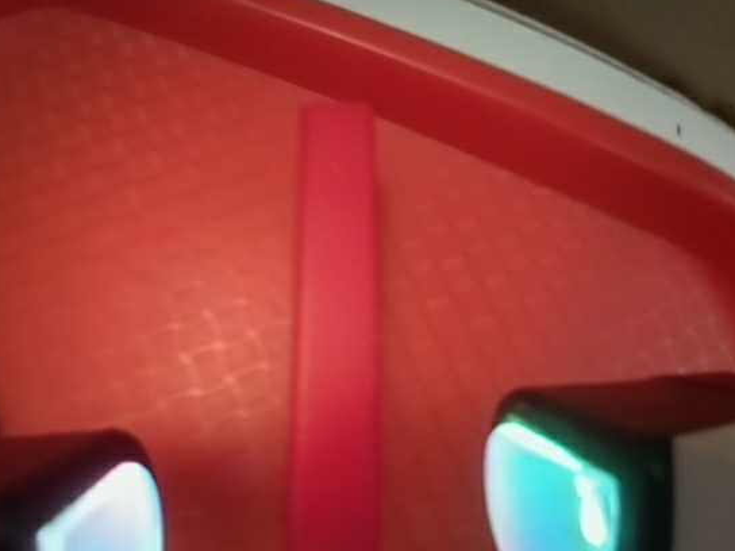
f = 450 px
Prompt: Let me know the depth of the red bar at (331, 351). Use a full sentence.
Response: From where the picture was taken, the red bar at (331, 351) is about 8.2 cm away.

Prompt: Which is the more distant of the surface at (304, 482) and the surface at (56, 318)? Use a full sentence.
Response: Seen from the camera, of the surface at (304, 482) and the surface at (56, 318) the further one is the surface at (56, 318).

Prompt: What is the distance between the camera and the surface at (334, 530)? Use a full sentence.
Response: From the lens, the surface at (334, 530) is about 7.2 cm away.

